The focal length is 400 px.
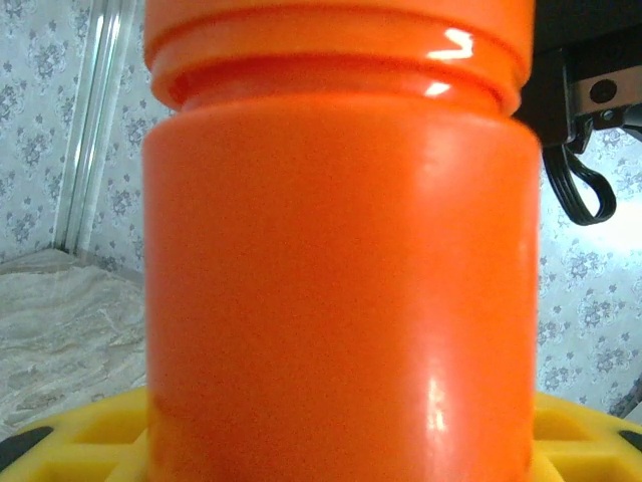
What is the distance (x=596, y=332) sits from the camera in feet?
1.917

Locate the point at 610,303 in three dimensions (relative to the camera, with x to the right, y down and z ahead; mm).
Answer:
(417, 91, 570)

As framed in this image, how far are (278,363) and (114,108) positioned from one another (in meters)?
0.741

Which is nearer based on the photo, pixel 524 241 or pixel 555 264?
pixel 524 241

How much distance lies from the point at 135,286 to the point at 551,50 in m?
0.667

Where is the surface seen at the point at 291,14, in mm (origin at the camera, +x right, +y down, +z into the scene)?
(-4, -25, 43)

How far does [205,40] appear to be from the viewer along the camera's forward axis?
4.6 cm

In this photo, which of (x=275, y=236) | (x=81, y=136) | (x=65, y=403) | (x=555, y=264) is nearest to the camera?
(x=275, y=236)

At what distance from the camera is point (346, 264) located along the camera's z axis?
43mm

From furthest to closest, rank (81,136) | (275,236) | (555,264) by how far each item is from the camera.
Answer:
(81,136), (555,264), (275,236)

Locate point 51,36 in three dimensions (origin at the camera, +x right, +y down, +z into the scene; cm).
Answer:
(-38.4, -28.7, 54.5)

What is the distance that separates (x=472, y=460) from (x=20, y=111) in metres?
0.694

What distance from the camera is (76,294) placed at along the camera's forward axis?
0.571m

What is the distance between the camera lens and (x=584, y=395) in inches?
24.13

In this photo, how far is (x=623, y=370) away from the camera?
59.2cm

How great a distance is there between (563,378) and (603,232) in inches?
9.37

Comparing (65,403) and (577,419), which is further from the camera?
(65,403)

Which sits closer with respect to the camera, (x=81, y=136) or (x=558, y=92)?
(x=558, y=92)

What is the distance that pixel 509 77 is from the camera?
0.052 m

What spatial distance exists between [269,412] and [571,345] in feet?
2.251

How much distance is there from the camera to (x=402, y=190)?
4.2 cm

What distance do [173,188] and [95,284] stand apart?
66.1 cm

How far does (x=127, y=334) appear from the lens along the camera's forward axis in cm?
53.2
